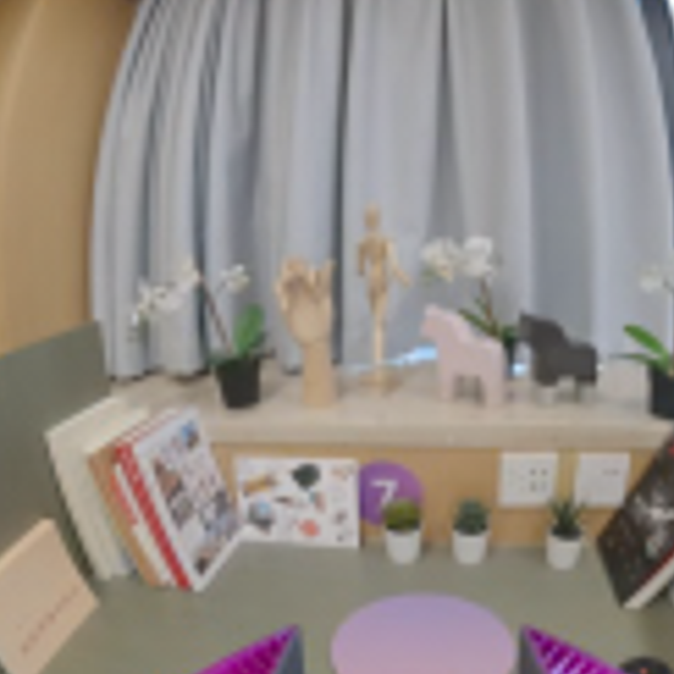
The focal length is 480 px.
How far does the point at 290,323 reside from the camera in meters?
0.792

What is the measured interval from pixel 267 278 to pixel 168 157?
40.7cm

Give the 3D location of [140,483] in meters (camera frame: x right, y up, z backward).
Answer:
(-0.288, -0.194, -0.634)

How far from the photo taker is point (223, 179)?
1089mm

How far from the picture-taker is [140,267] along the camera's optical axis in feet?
3.823

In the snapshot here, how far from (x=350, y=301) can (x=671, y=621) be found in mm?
854

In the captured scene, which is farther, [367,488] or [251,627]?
[367,488]

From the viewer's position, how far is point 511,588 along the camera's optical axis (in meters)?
0.588

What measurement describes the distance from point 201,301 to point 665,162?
1102 millimetres

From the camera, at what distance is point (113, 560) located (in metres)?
0.689

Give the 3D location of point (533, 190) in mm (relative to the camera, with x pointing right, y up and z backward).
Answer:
(410, 340, -970)

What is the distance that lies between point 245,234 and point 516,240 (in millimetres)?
632

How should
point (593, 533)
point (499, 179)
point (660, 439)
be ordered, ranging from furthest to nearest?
point (499, 179) > point (593, 533) > point (660, 439)

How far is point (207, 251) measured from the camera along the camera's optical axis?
1105 millimetres

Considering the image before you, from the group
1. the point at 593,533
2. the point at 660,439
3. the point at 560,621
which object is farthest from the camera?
the point at 593,533

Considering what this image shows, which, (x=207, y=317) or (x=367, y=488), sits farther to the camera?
(x=207, y=317)

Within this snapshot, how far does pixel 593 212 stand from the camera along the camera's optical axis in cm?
90.7

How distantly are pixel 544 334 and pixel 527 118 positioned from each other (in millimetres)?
531

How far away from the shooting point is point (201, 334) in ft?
3.673

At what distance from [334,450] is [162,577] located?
1.133ft

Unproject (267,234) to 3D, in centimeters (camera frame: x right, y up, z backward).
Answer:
(-17.0, 25.2, -115.4)

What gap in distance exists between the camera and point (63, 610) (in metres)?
0.553

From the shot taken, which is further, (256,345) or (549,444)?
(256,345)
